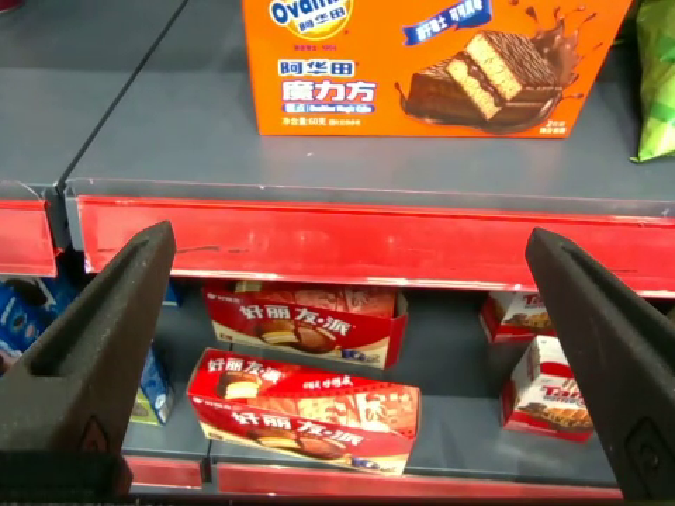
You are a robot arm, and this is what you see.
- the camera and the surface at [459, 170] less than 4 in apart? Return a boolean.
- false
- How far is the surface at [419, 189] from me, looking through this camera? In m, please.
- Close to 0.24 m.
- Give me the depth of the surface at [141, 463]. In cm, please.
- Around 55 cm.
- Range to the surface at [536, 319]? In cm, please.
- Roughly 62 cm from the viewpoint.
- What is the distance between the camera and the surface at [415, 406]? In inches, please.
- That's 19 in.
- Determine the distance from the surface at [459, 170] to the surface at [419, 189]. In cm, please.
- Straight line: 3 cm.
